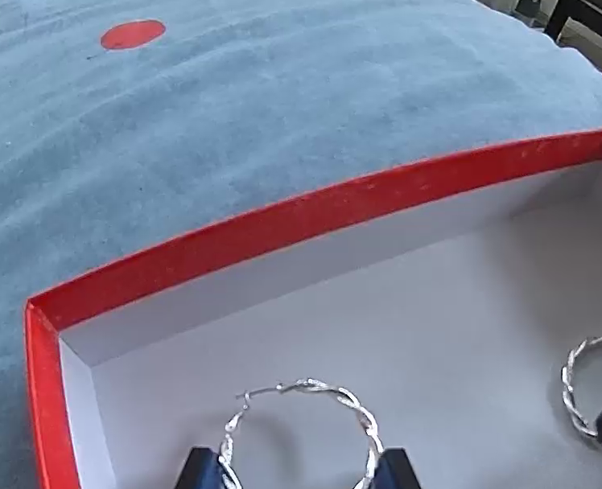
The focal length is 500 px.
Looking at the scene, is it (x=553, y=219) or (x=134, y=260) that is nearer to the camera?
(x=134, y=260)

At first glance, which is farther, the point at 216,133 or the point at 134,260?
the point at 216,133

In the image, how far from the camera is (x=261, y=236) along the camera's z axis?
0.126 metres

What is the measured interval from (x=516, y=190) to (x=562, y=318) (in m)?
0.045

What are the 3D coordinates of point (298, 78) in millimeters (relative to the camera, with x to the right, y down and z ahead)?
(-1, -83, 236)

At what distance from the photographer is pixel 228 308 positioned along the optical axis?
0.459 feet

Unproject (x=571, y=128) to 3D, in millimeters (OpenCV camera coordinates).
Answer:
(136, -65, 222)

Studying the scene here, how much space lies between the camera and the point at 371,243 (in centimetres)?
14.7

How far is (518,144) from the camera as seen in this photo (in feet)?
0.459

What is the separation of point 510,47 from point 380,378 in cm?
26.5

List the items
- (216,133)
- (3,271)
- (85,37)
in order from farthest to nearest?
(85,37) → (216,133) → (3,271)

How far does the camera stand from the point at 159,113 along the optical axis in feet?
0.712

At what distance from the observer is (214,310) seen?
138 millimetres

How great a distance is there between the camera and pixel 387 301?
14.7 centimetres

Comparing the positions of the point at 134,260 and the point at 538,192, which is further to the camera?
the point at 538,192

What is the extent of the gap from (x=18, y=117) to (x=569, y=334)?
10.60 inches

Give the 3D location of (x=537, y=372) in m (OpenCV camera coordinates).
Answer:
(0.071, 0.036, 0.132)

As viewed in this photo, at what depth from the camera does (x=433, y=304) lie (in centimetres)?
14.6

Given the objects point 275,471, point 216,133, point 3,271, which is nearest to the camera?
point 275,471

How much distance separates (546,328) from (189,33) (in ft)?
0.856

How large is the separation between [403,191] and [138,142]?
0.121 meters

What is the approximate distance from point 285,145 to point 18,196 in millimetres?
113

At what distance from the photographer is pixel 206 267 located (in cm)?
12.5
